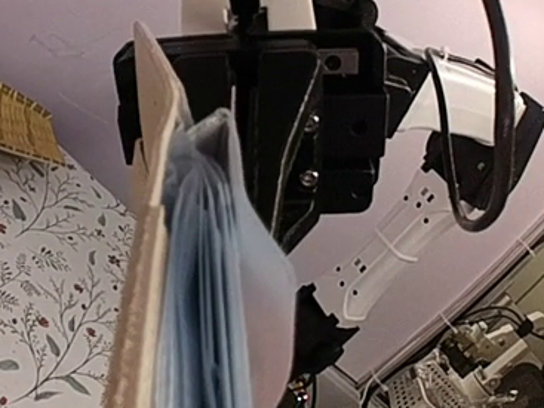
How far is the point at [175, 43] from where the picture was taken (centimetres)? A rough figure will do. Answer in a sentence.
The distance from the camera to the point at [175, 43] is 17 centimetres.
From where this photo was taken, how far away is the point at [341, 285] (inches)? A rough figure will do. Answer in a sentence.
From the viewpoint of this photo, the point at [341, 285] is 22 inches away.
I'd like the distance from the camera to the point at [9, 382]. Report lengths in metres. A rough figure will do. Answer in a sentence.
Seen from the camera, the point at [9, 382] lies at a depth of 0.33 metres.
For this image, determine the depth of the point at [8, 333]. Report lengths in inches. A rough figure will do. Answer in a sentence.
The estimated depth of the point at [8, 333] from the camera is 15 inches.
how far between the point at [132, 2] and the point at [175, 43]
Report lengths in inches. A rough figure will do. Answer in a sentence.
In the real scene, the point at [132, 2] and the point at [175, 43] are separated by 24 inches, point to point.
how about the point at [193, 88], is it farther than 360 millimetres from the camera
no
